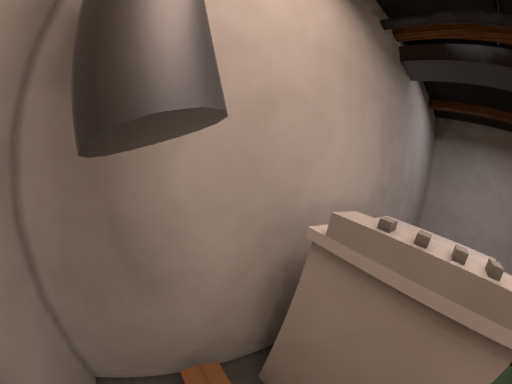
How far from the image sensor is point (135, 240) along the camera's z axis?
0.518 m

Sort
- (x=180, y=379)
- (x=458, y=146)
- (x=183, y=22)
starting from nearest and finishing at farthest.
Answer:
1. (x=183, y=22)
2. (x=180, y=379)
3. (x=458, y=146)

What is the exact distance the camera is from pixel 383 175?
51.08 inches

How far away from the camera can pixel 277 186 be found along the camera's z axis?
75.5 centimetres

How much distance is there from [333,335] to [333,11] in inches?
59.91

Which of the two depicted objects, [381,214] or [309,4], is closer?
[309,4]

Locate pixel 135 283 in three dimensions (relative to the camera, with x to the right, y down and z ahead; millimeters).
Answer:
(-428, 325, 541)

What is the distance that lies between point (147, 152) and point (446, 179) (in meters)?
4.452

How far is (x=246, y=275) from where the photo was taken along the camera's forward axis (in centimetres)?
79.4

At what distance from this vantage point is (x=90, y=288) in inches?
17.57

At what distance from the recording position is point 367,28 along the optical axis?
85.0 cm

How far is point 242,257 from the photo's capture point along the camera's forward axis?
0.755 m

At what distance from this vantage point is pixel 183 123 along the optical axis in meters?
0.184

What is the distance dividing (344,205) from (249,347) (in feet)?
3.642

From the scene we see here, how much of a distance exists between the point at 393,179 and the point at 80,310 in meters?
2.272

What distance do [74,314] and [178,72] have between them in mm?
923

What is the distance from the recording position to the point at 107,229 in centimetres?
46.1

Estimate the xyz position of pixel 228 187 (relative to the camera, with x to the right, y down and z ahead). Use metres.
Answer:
(-0.093, -0.015, 0.647)

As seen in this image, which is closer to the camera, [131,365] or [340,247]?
[340,247]

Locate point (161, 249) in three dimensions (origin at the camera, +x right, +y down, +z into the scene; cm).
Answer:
(-31.4, 19.1, 57.1)

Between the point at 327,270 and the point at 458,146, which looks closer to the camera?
the point at 327,270

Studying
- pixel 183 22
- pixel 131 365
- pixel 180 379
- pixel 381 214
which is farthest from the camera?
pixel 381 214

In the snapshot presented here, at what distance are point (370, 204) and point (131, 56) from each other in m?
1.520
